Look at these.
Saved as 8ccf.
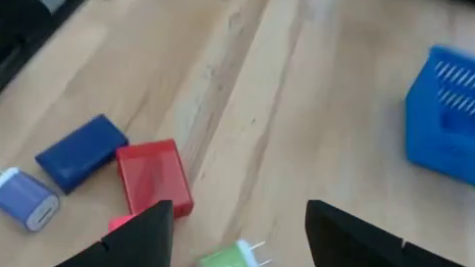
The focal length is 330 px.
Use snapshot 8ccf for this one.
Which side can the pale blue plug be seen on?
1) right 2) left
2
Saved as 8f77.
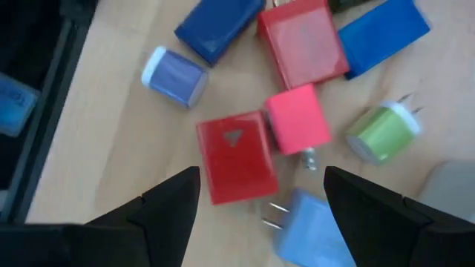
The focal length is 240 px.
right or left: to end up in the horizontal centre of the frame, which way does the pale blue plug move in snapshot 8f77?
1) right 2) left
2
